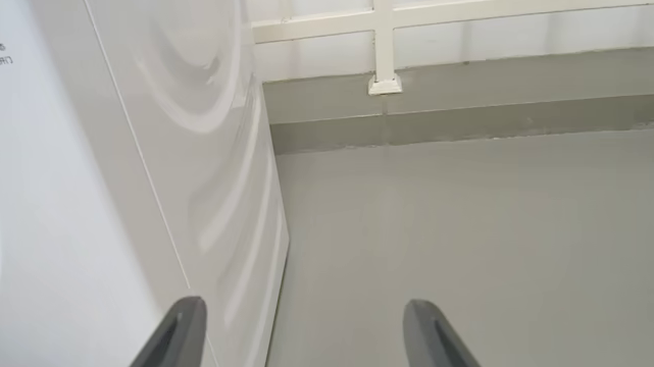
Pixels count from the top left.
Any idea how far the low grey kerb seen at 555,110 is from pixel 364,90, in cm? Just the number.
38.7

What's the distance to the low grey kerb seen at 555,110 from the camera position, in cm? Just the number.
103.0

depth of pixel 492,108
(in cm) Just the number.
104.0

From pixel 323,10, how far is pixel 313,72, in cm? Just the number.
15.2

dist pixel 327,320 to pixel 492,108, in cm? Just the number.
58.9

How much is the distance from pixel 443,152 to pixel 413,46, in cm? Just the number.
29.7

depth of pixel 313,72
(in cm) Just the number.
119.5

Quick one: depth of pixel 443,152, in cm? Just the number.
104.7

